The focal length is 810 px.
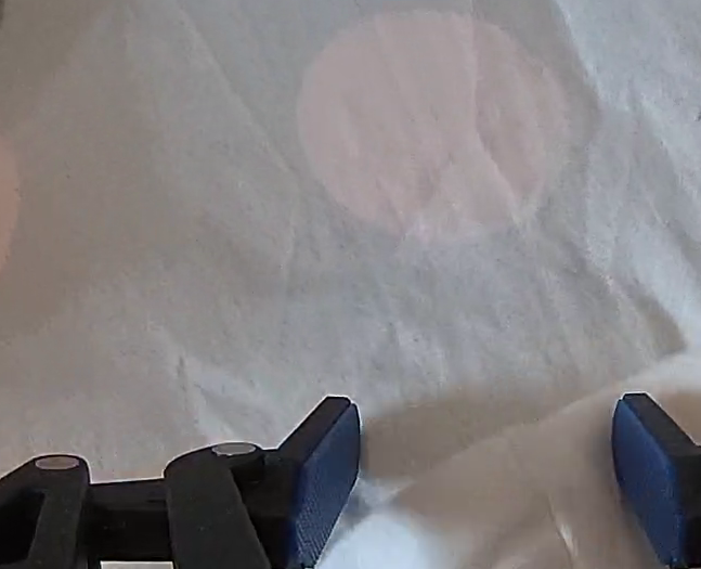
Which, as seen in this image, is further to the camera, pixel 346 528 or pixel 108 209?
pixel 108 209

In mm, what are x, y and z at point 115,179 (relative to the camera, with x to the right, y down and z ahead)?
(-62, -26, 207)

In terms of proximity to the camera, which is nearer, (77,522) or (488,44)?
(77,522)

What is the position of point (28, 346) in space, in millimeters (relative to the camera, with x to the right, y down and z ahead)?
(-81, 16, 192)

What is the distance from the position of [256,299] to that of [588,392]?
0.077m

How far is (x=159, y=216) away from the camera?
0.201m

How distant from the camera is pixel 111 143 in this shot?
21.2cm

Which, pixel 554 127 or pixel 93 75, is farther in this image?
pixel 93 75

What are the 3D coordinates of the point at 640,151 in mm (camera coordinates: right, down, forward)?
(70, -32, 188)

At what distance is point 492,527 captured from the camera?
14.9 cm

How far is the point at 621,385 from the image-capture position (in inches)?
6.38

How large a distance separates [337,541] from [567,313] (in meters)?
0.069

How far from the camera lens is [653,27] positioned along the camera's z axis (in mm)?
201

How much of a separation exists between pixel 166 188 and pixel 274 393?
6.2 centimetres

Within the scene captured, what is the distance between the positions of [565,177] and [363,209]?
1.91 inches

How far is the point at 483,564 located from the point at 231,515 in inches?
2.90

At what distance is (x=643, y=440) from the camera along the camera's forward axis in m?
0.117

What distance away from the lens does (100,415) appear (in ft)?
0.599

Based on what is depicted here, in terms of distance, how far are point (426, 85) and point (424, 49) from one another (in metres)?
0.012

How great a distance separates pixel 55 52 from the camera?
229mm

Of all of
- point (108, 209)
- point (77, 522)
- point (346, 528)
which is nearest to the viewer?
point (77, 522)

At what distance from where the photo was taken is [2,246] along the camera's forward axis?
0.670 ft

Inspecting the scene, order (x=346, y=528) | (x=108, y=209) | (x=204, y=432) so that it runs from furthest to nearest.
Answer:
(x=108, y=209) → (x=204, y=432) → (x=346, y=528)
